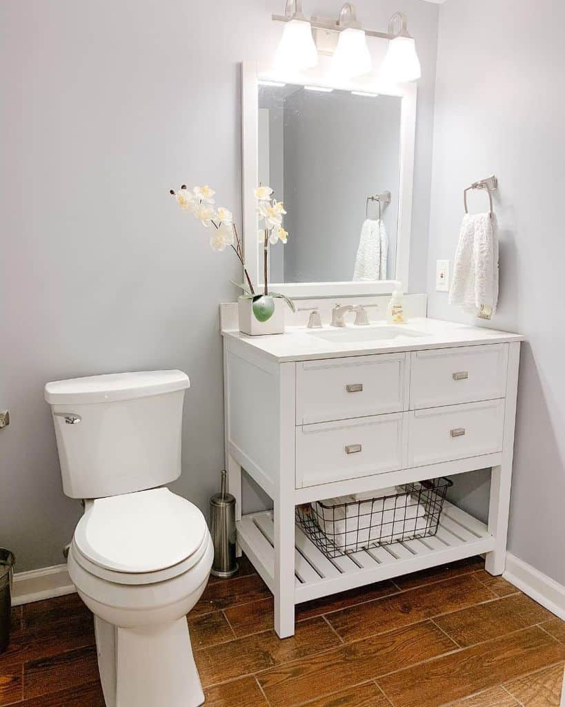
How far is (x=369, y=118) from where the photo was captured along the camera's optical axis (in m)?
2.31

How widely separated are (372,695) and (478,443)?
2.88 feet

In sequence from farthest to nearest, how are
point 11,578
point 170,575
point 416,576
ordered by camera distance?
1. point 416,576
2. point 11,578
3. point 170,575

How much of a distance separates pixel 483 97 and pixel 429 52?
1.21 ft

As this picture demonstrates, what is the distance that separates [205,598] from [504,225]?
1.67 metres

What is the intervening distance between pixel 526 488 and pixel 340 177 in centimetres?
133

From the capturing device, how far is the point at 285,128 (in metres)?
2.18

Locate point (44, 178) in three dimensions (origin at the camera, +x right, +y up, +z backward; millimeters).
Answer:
(-755, 555, -1895)

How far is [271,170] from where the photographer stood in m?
2.19

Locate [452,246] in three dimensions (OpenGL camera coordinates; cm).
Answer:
(68, 43, -240)

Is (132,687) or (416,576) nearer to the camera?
(132,687)

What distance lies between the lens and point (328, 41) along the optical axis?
84.1 inches

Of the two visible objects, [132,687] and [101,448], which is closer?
[132,687]

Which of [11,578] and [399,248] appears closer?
[11,578]

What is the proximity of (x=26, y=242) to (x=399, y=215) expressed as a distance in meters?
1.41

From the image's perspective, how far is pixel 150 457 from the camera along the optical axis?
194 cm

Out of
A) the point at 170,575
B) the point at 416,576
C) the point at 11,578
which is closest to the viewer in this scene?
the point at 170,575

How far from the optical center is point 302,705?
159 centimetres

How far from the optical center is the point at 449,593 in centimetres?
210

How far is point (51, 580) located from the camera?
2.08m

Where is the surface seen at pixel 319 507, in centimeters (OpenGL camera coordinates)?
(13, -55, -215)

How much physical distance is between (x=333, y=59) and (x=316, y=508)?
5.31 ft

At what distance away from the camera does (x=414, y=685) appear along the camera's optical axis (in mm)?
1662
